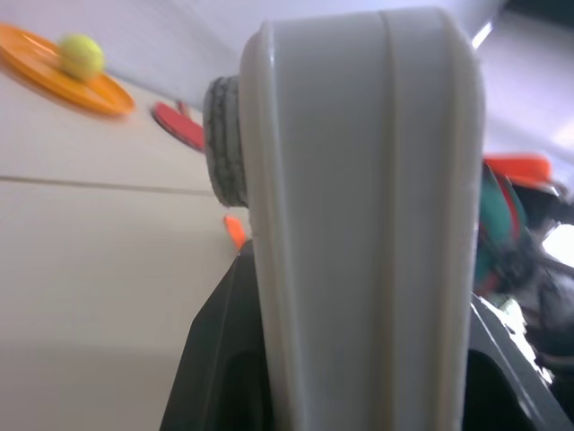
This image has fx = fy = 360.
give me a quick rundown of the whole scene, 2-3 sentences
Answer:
A dark gripper is holding a big off-white, box-like object with a grey ribbed part on its side, up close to the camera. Behind it is a pale tabletop with an orange plate holding a yellow-green ball, plus a red item and a small orange item. The right side is blurry, with teal, orange and dark shapes.
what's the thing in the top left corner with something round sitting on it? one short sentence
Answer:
It's an orange plate.
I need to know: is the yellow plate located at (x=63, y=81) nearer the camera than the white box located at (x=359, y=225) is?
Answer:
no
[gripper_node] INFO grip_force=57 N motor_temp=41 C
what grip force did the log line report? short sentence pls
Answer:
The reported grip force was 57 N.
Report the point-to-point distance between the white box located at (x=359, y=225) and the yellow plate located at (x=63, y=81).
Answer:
around 0.489 meters
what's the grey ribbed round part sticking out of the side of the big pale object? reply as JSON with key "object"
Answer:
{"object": "cap or knob"}
